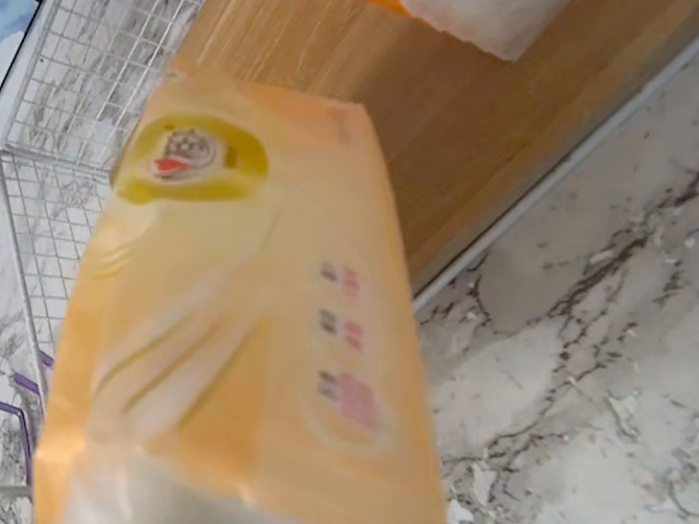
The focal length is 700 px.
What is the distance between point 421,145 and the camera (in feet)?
0.85

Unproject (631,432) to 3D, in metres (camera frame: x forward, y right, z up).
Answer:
(0.218, 0.072, -0.044)

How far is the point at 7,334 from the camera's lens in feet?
1.68

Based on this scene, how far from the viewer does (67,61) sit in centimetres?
48.7

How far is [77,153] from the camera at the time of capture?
45.8cm

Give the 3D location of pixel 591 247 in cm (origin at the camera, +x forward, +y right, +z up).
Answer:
(23.2, 6.5, 0.2)

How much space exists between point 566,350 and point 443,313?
4.2cm

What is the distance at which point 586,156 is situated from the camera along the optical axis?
0.776ft

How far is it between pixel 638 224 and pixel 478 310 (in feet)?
0.16

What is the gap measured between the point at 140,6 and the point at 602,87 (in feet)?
0.96

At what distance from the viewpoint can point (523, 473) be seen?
0.768 feet

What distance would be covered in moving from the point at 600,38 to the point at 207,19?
0.19 metres

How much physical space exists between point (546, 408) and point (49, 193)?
1.262 ft

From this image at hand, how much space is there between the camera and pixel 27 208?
20.06 inches

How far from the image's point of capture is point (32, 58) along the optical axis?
0.53m

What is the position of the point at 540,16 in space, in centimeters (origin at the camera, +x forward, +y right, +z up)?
(23.0, 4.9, 6.3)

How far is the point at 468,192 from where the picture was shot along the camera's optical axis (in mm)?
245
